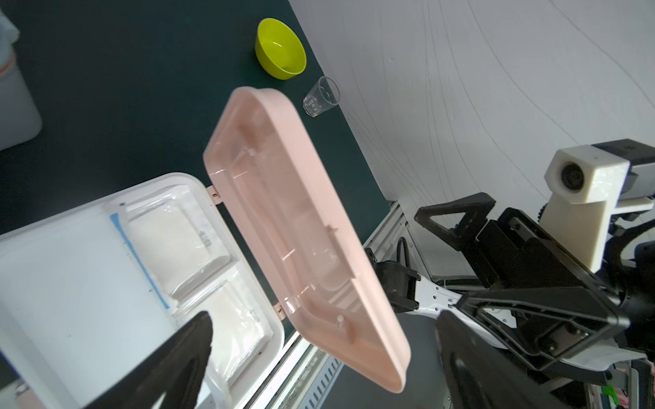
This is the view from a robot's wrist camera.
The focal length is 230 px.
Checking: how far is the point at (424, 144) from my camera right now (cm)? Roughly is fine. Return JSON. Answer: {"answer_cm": 59}
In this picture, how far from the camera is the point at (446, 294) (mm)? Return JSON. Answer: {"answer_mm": 412}
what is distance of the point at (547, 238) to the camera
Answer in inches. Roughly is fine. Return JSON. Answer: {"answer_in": 8}
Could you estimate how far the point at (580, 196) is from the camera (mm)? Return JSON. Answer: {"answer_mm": 164}
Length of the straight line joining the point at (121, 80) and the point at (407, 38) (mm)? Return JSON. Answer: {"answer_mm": 539}
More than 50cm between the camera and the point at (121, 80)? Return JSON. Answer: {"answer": false}
